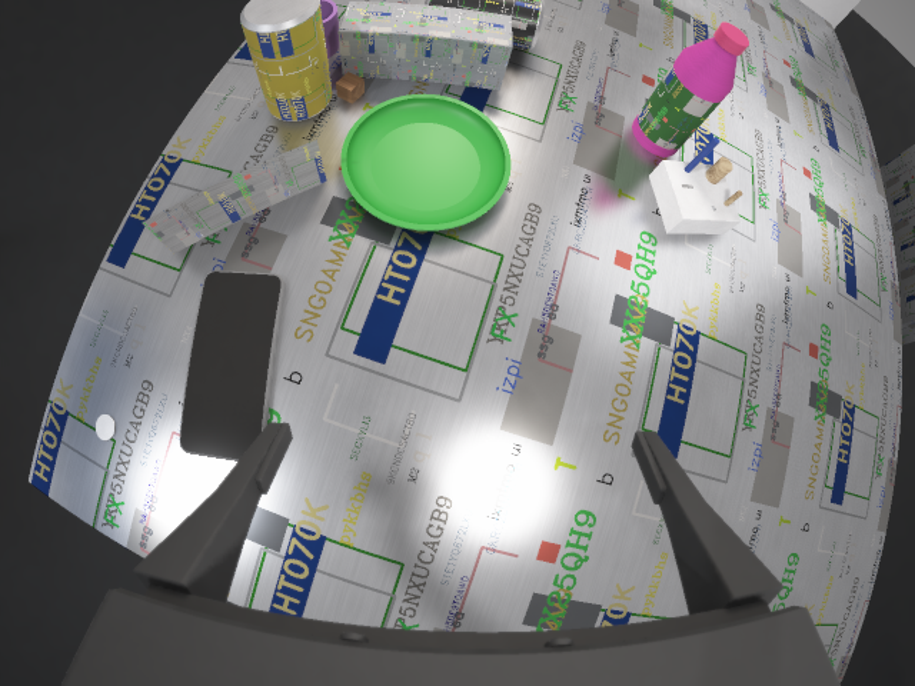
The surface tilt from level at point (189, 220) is 90°.
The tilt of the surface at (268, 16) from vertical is 90°.
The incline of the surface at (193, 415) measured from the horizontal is 0°.
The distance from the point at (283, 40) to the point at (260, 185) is 12 cm.
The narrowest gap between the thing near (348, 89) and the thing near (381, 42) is 1 cm.
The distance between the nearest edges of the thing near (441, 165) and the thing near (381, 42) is 3 cm.
